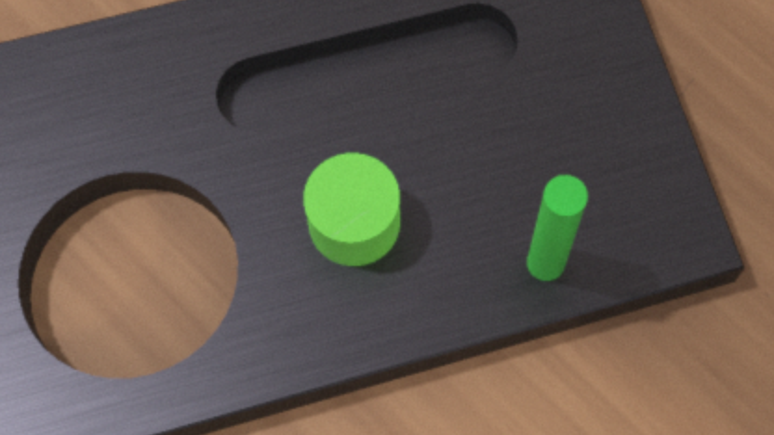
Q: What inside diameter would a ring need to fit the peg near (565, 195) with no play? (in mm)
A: 8
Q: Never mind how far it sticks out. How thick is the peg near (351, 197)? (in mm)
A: 18
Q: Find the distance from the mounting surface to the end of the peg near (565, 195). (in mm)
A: 39
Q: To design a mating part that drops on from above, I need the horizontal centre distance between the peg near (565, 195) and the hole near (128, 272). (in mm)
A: 84
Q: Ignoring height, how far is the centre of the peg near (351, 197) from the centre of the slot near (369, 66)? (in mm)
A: 36
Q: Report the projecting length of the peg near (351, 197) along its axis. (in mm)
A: 15
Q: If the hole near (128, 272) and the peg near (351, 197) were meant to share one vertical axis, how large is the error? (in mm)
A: 46
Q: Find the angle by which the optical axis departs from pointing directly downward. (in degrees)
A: 20
